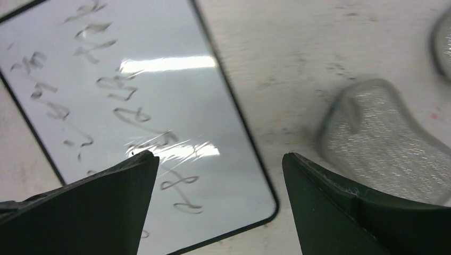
- Please say distance from gripper finger tip until the whiteboard at (133, 107). Answer in centimetres. Reply in plain English.
- It's 13 centimeters.
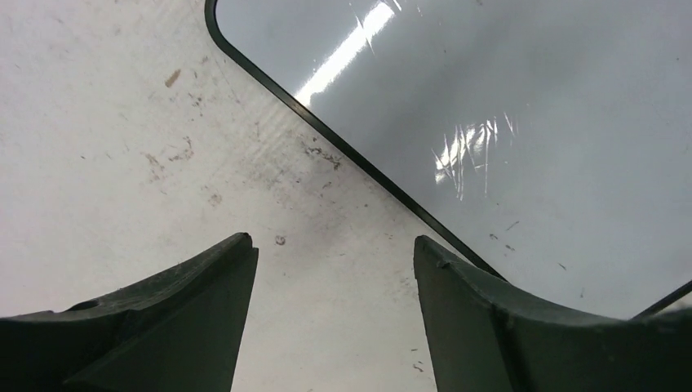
- Please say distance from gripper finger tip until the board at (506, 106). Answer in centimetres. Reply in plain English.
- It's 11 centimeters.
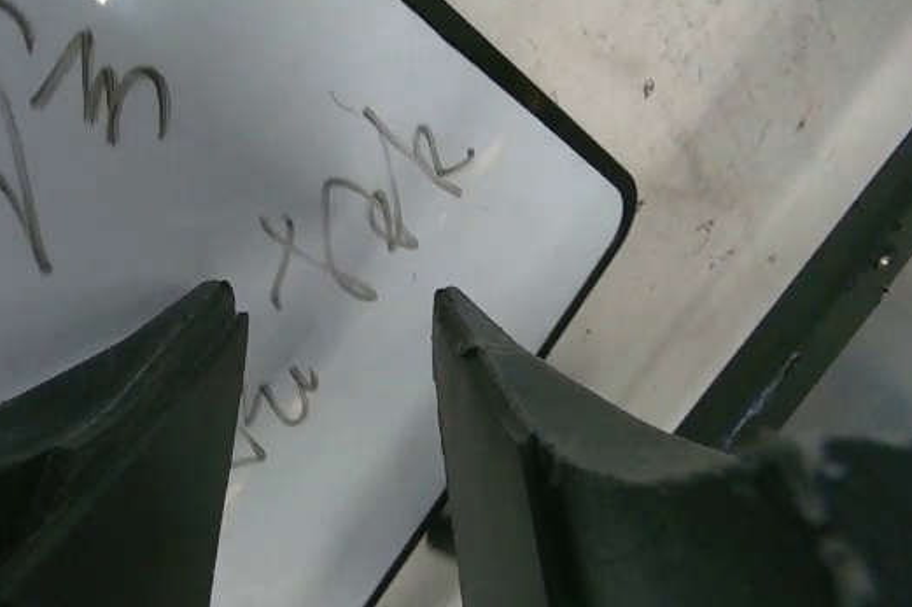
- Please say distance from gripper finger tip until the scribbled board at (147, 186). Answer in centimetres. Reply in plain English.
- It's 4 centimeters.
